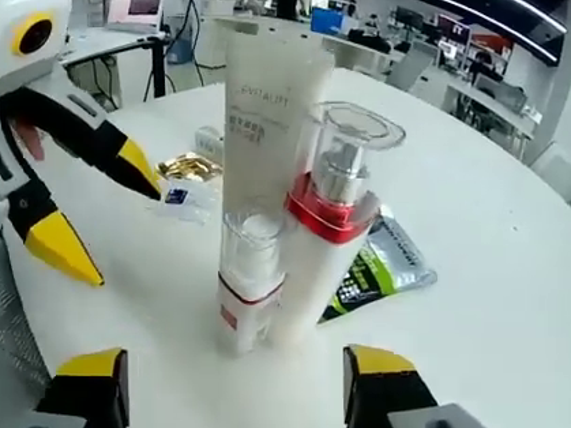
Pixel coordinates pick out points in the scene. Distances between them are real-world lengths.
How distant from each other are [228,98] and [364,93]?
0.761 meters

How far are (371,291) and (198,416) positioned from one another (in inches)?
7.06

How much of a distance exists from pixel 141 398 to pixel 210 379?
0.169ft

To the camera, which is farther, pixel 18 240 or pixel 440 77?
pixel 440 77

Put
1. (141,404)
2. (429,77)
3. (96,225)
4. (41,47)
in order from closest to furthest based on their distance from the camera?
(41,47), (141,404), (96,225), (429,77)

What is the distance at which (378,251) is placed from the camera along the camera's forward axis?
0.289 meters

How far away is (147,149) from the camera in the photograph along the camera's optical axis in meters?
0.372

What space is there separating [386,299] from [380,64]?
2.897 metres

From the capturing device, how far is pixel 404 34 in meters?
4.143

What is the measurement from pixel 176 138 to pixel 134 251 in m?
0.227

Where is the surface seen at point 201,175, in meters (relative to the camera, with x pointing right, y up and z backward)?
(-0.103, 0.048, -0.340)

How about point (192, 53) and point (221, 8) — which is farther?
point (192, 53)

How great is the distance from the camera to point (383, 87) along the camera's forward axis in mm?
919

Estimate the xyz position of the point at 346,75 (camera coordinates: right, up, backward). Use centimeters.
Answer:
(23.6, 49.3, -94.0)

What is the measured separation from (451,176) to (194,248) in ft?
1.557

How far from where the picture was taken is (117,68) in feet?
4.962

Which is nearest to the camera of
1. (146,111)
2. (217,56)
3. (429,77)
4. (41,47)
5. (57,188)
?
(41,47)

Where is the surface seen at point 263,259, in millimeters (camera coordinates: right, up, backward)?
(-9, -20, -122)

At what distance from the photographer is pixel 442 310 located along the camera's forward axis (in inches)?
9.89

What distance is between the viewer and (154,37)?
0.480 metres

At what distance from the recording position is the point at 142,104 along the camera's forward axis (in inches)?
19.63

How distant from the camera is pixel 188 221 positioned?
27.9cm

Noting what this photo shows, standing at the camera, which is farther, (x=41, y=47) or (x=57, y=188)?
(x=57, y=188)
